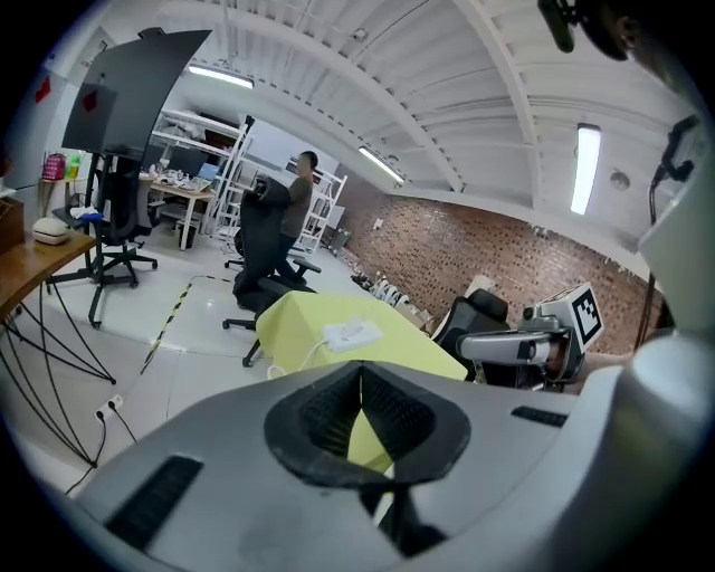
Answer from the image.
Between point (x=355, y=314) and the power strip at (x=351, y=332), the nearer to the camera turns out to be the power strip at (x=351, y=332).
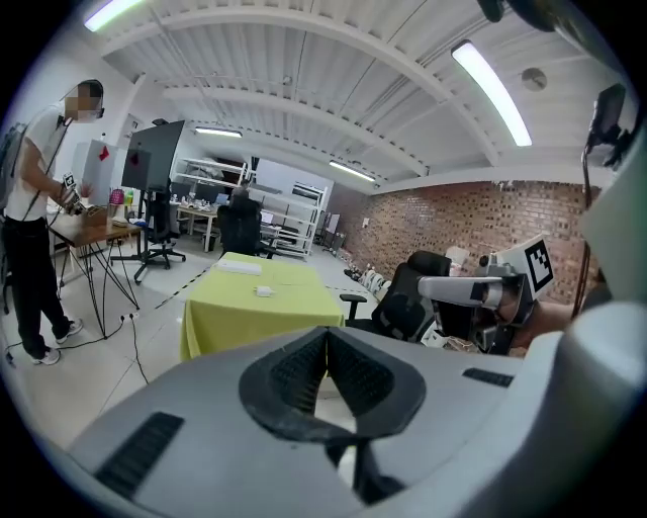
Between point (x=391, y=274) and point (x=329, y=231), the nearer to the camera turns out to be point (x=391, y=274).
